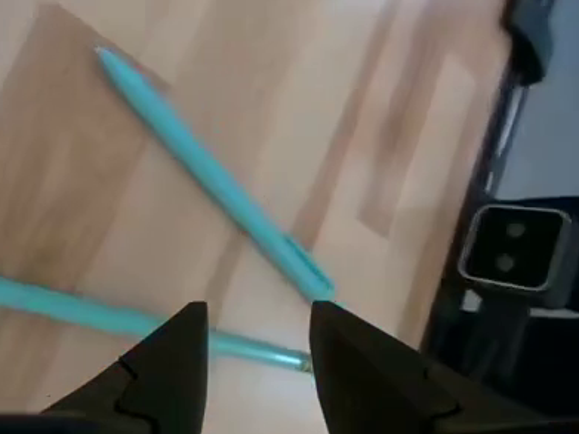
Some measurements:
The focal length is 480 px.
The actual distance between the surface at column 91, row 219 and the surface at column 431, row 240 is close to 0.187 m.
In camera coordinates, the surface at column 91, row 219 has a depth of 0.144 m.
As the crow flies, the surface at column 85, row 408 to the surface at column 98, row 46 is 0.123 m.
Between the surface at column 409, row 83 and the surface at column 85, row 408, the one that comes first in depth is the surface at column 85, row 408.
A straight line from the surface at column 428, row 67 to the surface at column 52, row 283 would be 0.214 m long.
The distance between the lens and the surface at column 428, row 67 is 0.263 m.
